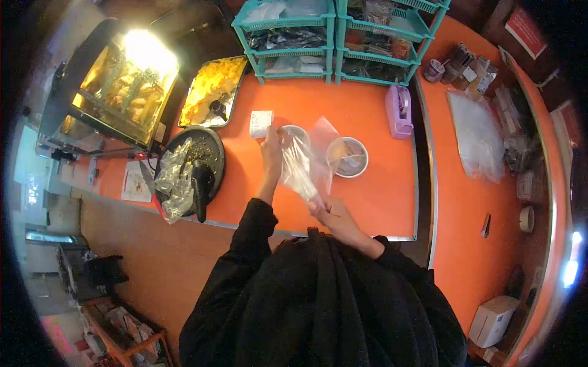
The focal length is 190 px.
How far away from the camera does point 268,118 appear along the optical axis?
0.622m

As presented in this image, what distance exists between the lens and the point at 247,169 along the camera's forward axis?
0.643m

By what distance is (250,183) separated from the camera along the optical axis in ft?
2.084

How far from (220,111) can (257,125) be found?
21.2 centimetres

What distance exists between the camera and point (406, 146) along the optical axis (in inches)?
22.99

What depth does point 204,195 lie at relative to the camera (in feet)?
1.822

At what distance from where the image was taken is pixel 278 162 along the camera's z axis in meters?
0.387

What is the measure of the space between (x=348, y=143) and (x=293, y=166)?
272 millimetres

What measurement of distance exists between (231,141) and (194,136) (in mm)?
159

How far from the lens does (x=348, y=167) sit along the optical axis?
21.51 inches

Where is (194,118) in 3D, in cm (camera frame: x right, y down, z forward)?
(-43.3, -30.1, 66.6)

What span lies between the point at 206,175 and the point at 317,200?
0.435 metres

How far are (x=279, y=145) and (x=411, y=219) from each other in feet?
1.615

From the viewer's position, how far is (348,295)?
1.115 ft

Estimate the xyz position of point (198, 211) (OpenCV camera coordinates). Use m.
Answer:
(-0.308, 0.067, 0.527)

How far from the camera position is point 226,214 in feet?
2.030

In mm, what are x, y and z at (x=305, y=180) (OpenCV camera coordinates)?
(14, -18, 333)
